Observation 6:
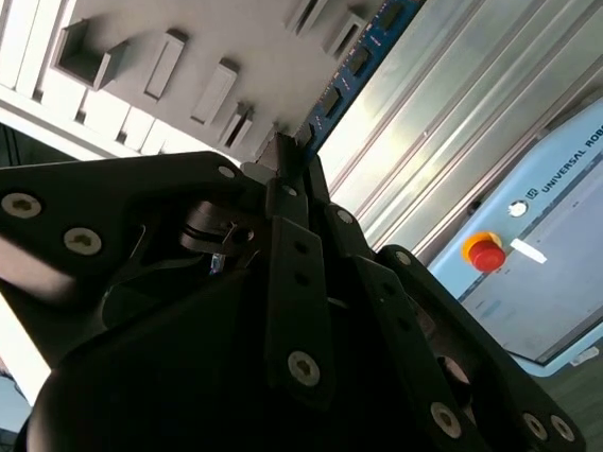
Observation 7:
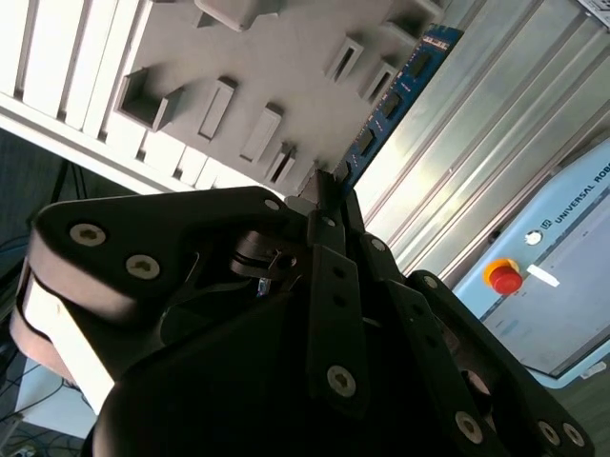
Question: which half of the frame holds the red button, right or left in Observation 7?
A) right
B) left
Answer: A) right

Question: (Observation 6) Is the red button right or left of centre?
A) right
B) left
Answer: A) right

